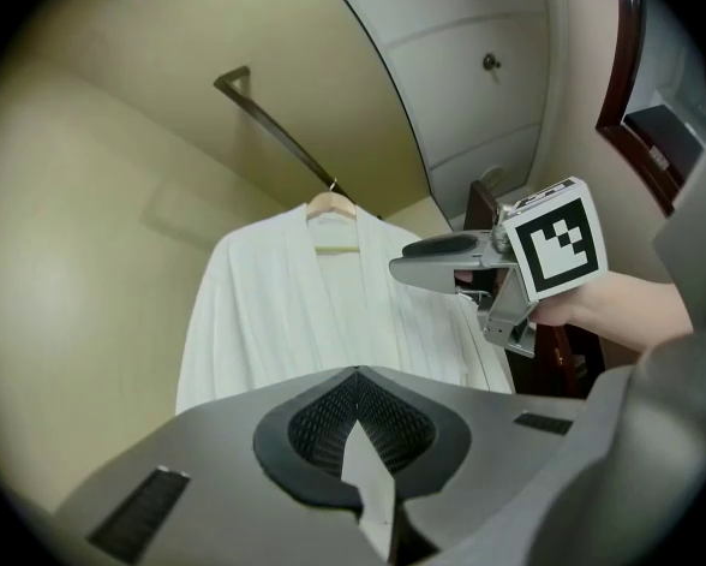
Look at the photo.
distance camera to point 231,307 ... 220 millimetres
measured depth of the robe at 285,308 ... 247 millimetres
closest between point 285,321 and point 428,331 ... Point 285,321
